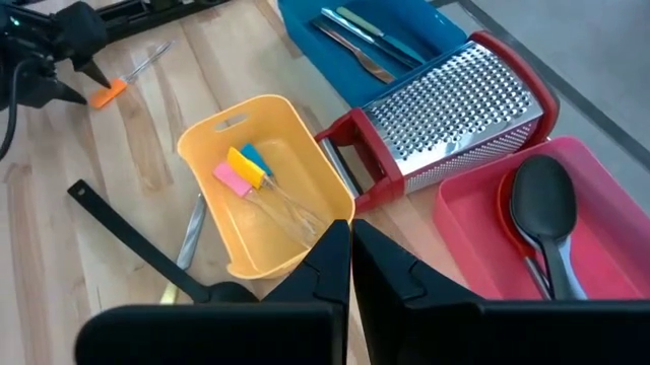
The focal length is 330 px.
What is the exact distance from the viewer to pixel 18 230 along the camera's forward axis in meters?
0.423

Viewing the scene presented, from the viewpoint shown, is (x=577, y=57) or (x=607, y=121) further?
(x=577, y=57)

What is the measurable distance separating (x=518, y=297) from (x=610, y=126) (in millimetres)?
1569

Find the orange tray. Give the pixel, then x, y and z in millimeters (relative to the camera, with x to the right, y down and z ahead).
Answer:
(207, 137), at (-143, -53, 407)

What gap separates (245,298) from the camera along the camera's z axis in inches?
14.52

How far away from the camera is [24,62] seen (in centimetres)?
38.3

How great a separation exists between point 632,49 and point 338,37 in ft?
6.315

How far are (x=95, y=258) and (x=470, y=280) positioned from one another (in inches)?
17.49

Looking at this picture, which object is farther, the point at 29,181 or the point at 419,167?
the point at 29,181

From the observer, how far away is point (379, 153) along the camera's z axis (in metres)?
0.360

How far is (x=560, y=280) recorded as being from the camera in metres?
0.318

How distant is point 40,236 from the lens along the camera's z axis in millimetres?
418

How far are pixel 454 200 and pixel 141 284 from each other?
0.390 m

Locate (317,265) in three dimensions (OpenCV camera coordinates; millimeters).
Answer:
(-1, 19, 73)

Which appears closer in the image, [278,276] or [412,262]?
[412,262]

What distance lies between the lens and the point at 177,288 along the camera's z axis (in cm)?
38.0

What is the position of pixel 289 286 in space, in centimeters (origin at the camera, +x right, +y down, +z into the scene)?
(-0.7, 2.1, 6.4)

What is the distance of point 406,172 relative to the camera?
1.164ft
